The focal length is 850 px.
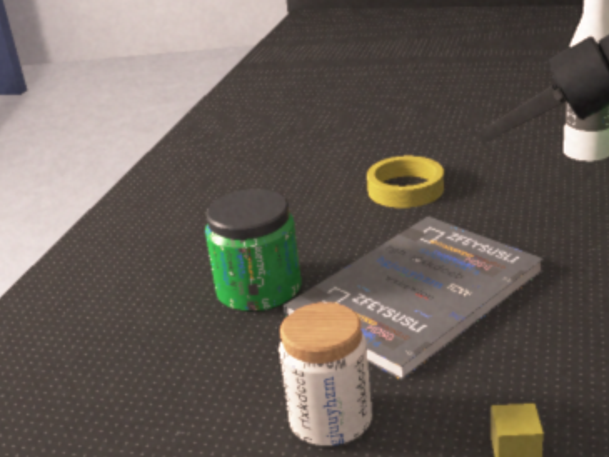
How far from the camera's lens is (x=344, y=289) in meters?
0.84

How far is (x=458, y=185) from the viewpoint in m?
1.04

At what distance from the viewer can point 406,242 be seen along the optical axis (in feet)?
2.98

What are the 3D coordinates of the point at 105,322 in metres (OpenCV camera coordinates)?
(-0.199, 0.095, 0.862)

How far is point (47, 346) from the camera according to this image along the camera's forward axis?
0.84m

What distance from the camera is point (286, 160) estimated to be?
1158mm

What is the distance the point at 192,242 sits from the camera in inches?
38.86

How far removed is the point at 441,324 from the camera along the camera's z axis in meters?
0.78

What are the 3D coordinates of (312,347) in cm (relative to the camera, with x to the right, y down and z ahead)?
(0.6, 8.8, 63.0)

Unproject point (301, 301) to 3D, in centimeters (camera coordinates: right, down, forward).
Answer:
(-0.3, 7.1, 83.4)

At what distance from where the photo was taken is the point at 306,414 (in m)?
0.66

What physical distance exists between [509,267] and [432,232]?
0.348 ft

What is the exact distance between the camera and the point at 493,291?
2.674ft
